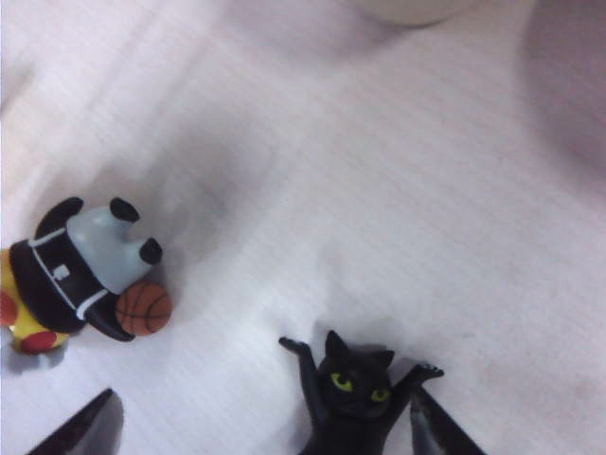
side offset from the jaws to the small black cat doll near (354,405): Right by 2.0 cm
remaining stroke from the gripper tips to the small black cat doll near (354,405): 0.5 cm
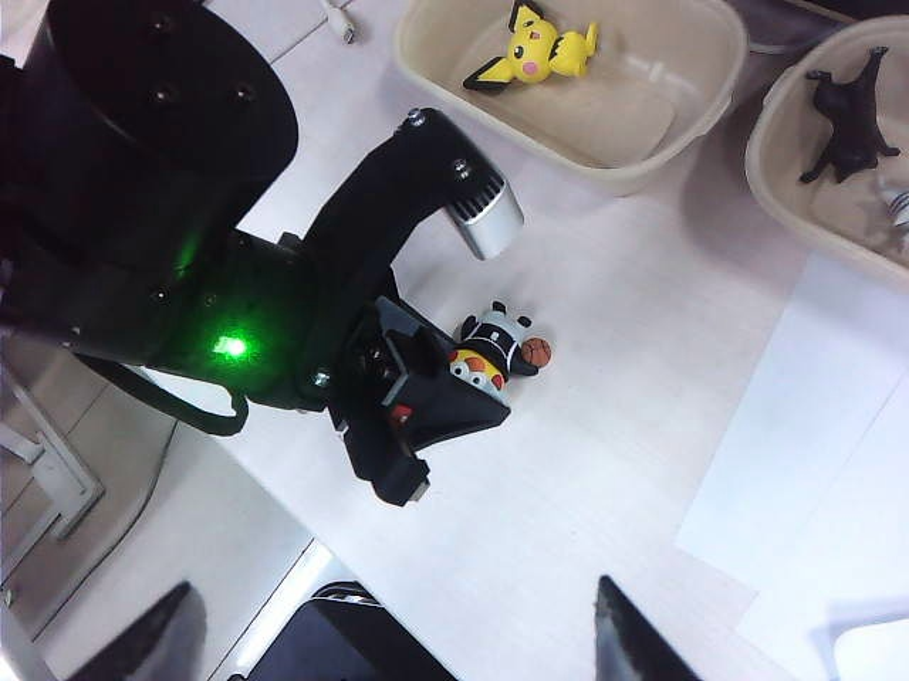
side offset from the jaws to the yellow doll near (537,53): Right by 4.4 cm
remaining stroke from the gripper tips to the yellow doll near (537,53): 33.3 cm
